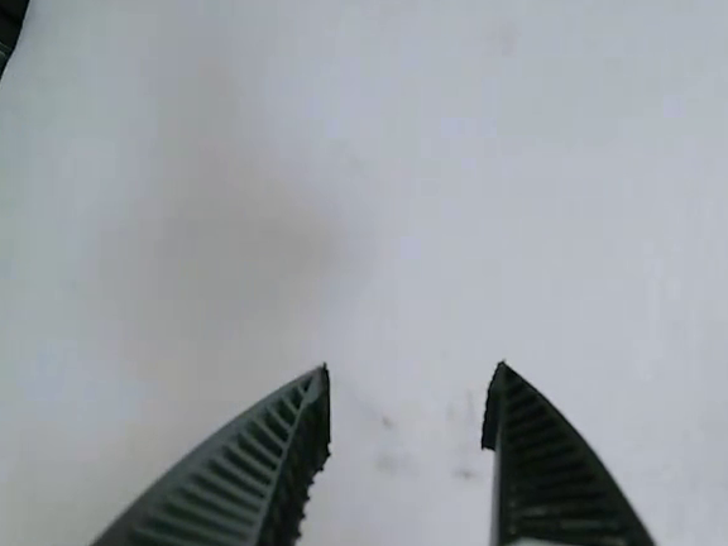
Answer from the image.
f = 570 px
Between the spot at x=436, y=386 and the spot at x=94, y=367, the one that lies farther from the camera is the spot at x=94, y=367.
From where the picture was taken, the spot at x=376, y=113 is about 262 mm away.
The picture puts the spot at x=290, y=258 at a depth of 262 mm.
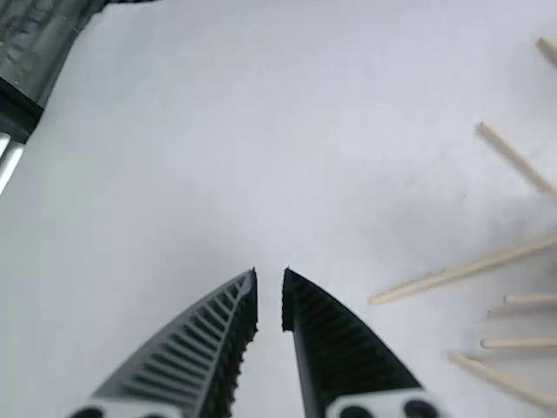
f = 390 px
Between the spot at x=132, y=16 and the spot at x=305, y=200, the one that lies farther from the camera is the spot at x=132, y=16.
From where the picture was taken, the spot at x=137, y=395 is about 80 mm away.
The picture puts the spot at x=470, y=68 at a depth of 298 mm.
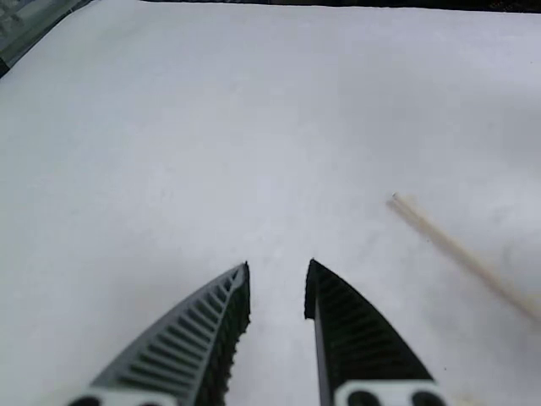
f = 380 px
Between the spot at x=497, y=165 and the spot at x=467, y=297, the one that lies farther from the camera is the spot at x=497, y=165.
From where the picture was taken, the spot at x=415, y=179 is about 263 mm away.
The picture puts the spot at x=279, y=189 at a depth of 276 mm.
